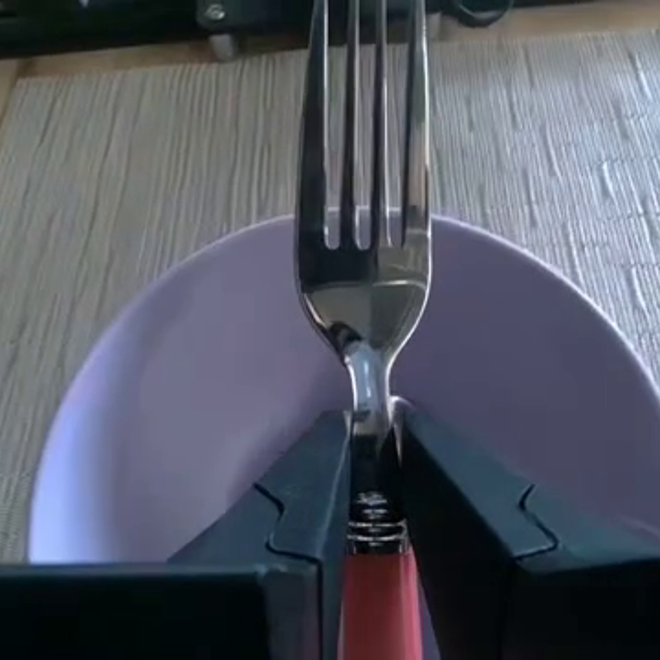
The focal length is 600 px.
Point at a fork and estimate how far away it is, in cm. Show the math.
Location: (363, 275)
Endpoints: (297, 276), (429, 276)
Size in the image = 429 − 297 = 132 px
Physical size ≈ 2.4 cm
Distance from the camera = focal length × physical size ÷ size in the image = 600 × 2.4 ÷ 132 = 10.9 cm
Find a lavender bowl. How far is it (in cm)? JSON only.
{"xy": [209, 376], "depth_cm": 17.3}
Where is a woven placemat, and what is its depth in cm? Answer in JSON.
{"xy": [596, 147], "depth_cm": 26.0}
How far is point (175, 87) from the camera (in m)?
0.304
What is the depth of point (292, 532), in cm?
6.4
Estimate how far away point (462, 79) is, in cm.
28.7
